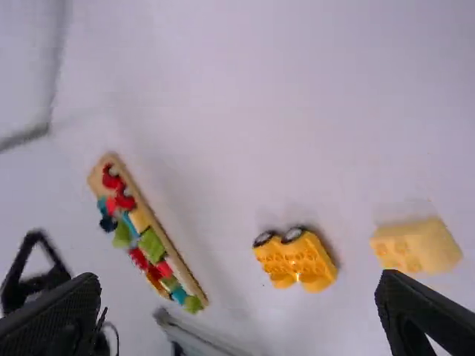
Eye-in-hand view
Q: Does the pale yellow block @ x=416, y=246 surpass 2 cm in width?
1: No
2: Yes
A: 2
